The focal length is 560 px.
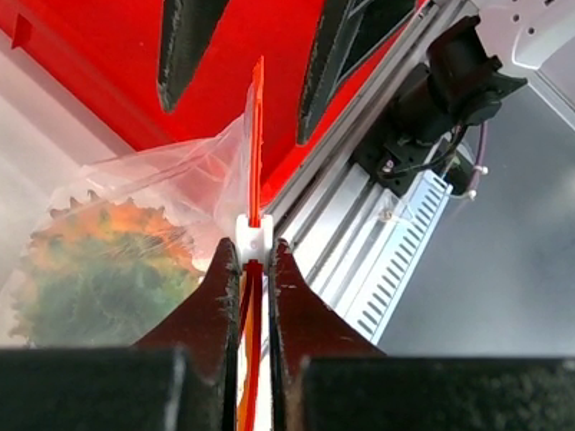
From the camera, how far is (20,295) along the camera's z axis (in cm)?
37.1

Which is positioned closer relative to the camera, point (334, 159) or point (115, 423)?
point (115, 423)

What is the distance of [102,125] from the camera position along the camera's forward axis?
0.450 metres

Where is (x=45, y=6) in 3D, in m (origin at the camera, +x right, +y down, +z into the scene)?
(-0.173, -0.149, 0.379)

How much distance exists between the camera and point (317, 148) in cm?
57.3

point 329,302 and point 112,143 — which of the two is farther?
point 329,302

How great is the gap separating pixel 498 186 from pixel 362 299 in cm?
27.4

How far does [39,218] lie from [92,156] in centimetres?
6.8

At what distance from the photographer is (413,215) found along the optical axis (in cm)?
59.8

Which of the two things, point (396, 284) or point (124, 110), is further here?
point (396, 284)

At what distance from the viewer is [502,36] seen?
1.600 ft

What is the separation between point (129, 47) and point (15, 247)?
0.686 ft

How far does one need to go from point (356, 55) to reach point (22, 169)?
0.315 m

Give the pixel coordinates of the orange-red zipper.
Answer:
[257, 143]

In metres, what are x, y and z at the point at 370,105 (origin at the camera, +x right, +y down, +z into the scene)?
(0.093, -0.128, 0.637)

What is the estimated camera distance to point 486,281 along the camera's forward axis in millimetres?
615

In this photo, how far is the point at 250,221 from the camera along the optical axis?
14.4 cm

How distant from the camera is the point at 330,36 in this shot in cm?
15.7
